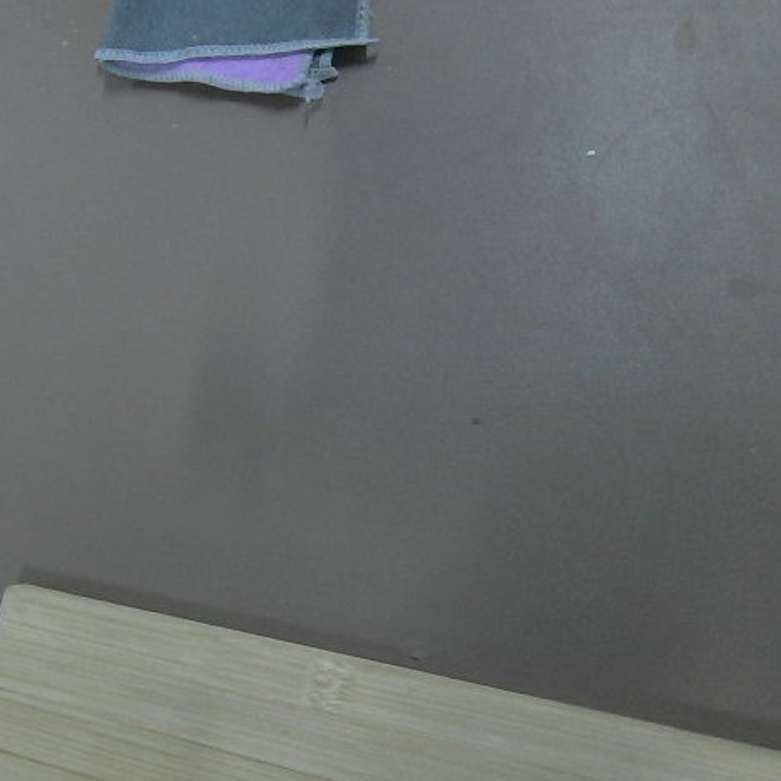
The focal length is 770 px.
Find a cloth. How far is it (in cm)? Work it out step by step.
Position in the image: (243, 45)
Endpoints: (99, 49), (331, 49)
Size in the image = 331 - 99 = 232 px
Real size ≈ 11.5 cm
Depth = focal length × real size / size in the image = 770 × 11.5 / 232 = 38.2 cm
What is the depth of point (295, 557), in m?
0.320
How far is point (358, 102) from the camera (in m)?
0.356
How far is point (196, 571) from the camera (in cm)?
32.9
